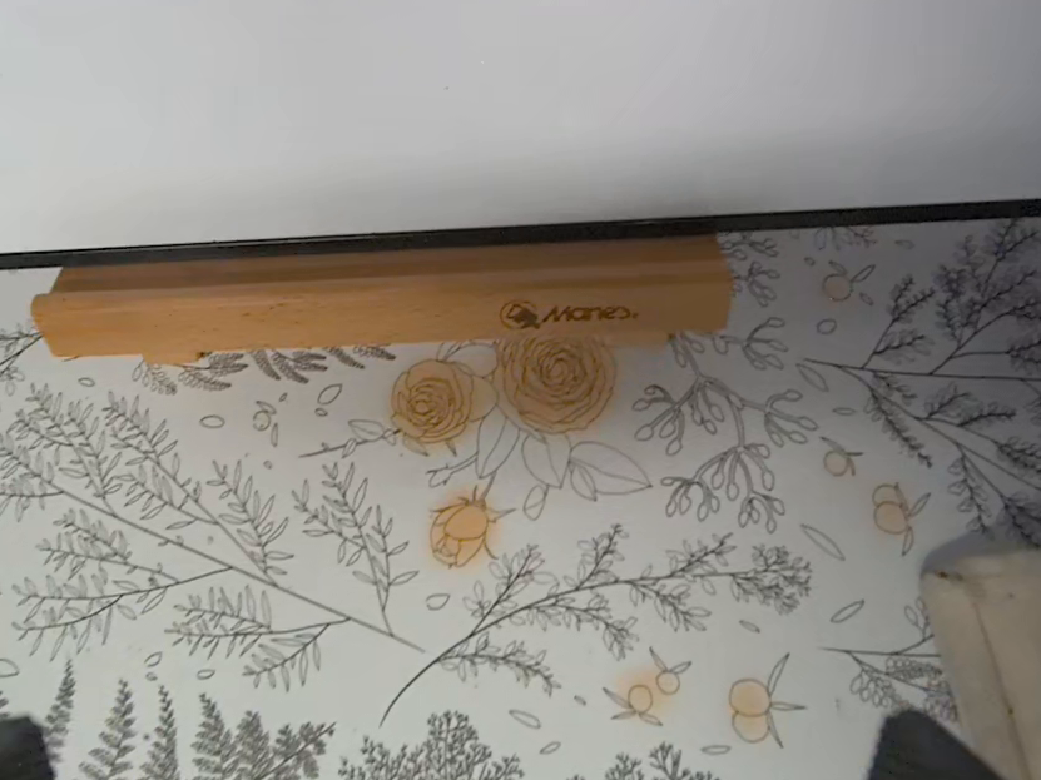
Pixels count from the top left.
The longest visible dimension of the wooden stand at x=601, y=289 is 18.9 cm.
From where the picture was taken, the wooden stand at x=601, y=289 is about 22.4 cm away.
